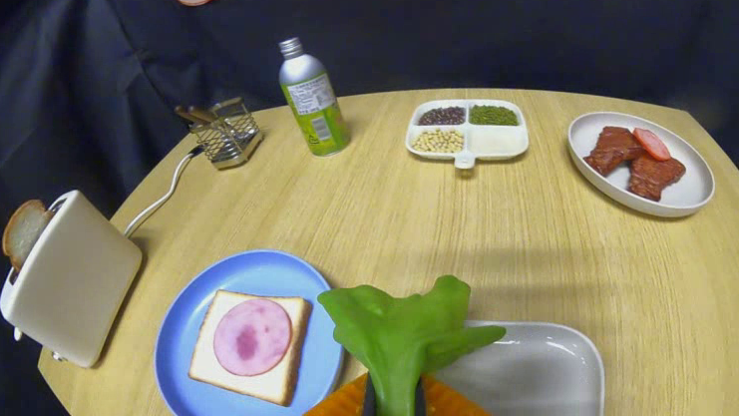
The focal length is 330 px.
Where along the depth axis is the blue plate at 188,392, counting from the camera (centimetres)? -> 22.1 cm
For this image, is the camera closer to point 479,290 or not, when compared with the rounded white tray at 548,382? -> no
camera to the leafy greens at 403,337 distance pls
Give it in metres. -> 0.149 m
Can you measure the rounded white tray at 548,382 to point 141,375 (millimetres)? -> 413 mm
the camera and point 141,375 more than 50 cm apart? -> no
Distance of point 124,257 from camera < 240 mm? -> no
